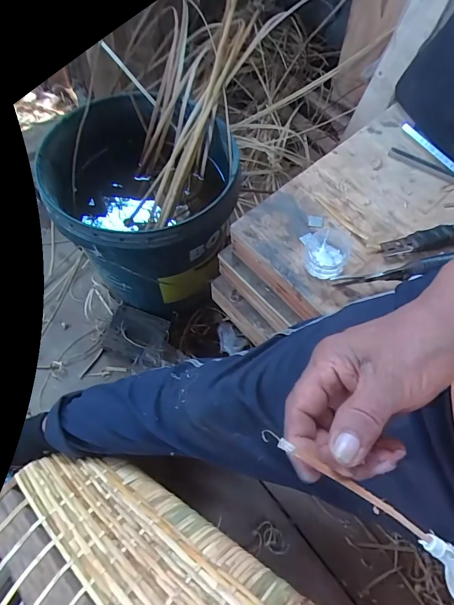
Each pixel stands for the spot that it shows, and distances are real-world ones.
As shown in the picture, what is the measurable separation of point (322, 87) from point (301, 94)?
54 millimetres

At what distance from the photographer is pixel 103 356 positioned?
0.766 meters

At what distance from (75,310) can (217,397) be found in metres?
0.506

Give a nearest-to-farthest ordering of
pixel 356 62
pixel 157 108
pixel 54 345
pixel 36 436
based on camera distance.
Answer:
pixel 36 436, pixel 157 108, pixel 54 345, pixel 356 62

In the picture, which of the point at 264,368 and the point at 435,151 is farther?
the point at 435,151

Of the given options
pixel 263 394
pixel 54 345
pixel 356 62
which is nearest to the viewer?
pixel 263 394

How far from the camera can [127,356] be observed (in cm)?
74.6

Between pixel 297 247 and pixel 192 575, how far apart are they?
1.315ft

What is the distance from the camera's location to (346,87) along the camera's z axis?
0.986 meters

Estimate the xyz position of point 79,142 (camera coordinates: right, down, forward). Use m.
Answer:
(-0.258, -0.280, 0.665)

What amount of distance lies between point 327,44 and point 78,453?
48.40 inches

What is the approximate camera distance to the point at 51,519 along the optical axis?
0.502 meters

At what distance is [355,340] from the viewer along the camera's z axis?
0.226 metres

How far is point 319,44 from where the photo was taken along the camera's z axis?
43.51 inches

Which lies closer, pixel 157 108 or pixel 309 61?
pixel 157 108

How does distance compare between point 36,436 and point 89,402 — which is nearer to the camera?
point 89,402

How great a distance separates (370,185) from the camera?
21.81 inches

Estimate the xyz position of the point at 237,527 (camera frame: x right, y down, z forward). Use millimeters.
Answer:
(17, 372, 629)

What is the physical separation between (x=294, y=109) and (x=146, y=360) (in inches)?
31.14

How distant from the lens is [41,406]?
0.731 meters

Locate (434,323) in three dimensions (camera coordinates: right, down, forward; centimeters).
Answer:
(12.2, 1.2, 22.4)

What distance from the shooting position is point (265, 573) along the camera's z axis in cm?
39.9

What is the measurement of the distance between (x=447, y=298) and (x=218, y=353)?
1.940 feet
